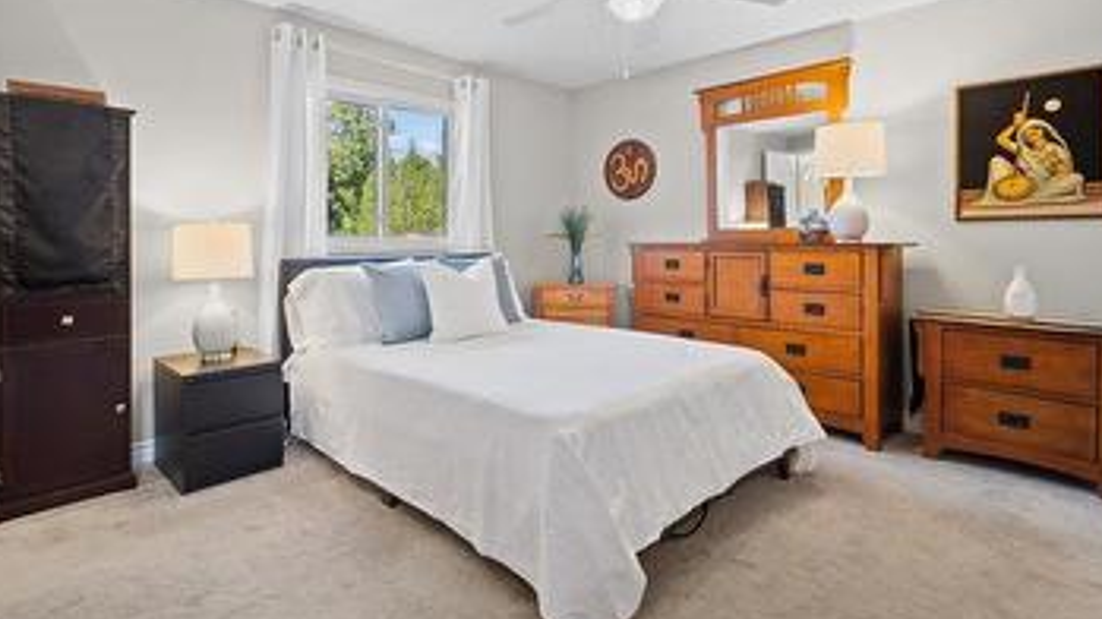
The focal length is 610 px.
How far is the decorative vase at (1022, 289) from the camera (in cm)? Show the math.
Opposite edges: (1019, 266), (1019, 318)
True span ≈ 26.0 cm
Apparent span = 318 − 266 = 52 px
Depth = focal length × true span ÷ apparent span = 610 × 26.0 ÷ 52 = 305.0 cm
